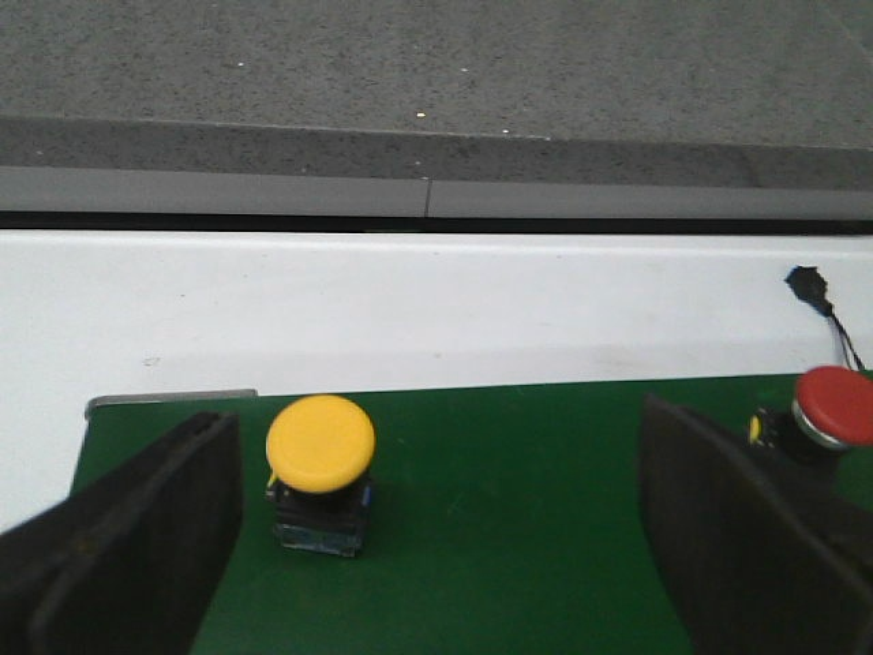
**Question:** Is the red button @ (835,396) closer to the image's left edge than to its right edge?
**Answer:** no

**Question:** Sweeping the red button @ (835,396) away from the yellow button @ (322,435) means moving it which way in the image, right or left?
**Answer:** right

